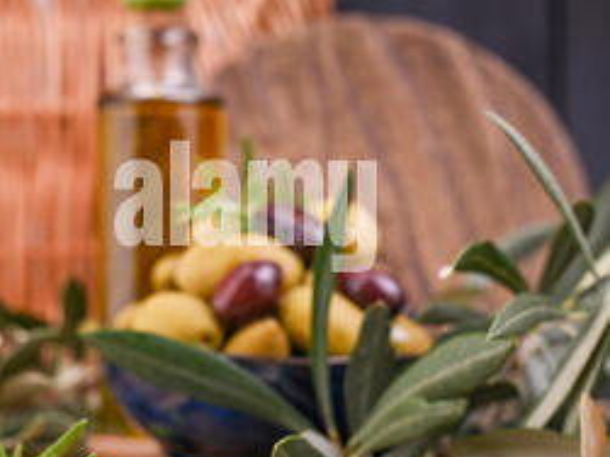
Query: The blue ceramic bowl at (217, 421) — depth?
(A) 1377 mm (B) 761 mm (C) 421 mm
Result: B
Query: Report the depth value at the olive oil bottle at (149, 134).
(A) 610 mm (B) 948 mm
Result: B
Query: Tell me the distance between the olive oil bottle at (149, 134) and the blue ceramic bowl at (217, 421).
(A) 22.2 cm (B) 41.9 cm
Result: A
